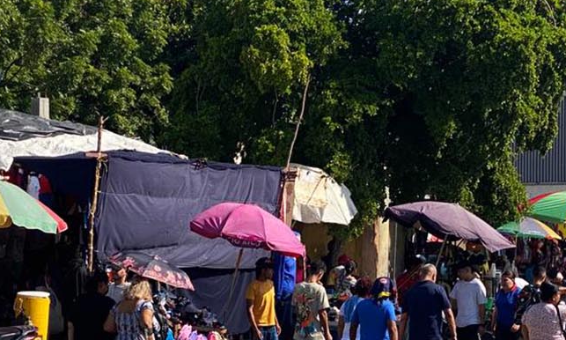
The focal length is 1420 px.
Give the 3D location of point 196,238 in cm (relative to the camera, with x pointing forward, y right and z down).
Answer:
(2040, -123, 98)

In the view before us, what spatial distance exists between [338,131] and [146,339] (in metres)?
14.4

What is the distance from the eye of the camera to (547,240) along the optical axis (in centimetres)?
3322

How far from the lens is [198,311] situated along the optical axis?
65.2 feet

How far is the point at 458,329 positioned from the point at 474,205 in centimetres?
1089

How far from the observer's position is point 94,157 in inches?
755

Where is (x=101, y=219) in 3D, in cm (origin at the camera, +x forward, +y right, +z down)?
(1911, -242, 67)

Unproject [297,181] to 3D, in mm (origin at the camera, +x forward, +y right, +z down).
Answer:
(22598, 241, 176)

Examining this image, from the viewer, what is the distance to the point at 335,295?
22700 mm

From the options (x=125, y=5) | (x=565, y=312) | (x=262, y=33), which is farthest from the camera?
(x=125, y=5)

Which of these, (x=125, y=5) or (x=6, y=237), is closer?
(x=6, y=237)

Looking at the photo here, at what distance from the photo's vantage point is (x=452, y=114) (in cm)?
2854

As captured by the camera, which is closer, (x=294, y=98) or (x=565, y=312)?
(x=565, y=312)

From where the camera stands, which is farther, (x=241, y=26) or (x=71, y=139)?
(x=241, y=26)

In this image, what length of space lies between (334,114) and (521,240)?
801 centimetres

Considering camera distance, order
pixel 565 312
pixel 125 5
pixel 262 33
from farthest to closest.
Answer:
1. pixel 125 5
2. pixel 262 33
3. pixel 565 312

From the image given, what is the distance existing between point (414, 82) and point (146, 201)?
10373mm

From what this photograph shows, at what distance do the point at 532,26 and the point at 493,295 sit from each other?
18.3 ft

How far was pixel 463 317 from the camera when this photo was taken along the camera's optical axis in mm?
19449

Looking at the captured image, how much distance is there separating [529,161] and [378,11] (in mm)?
30198

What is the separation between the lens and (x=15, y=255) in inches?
815

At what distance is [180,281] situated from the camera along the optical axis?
18.4 metres

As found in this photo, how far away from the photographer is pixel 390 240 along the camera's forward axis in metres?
33.5
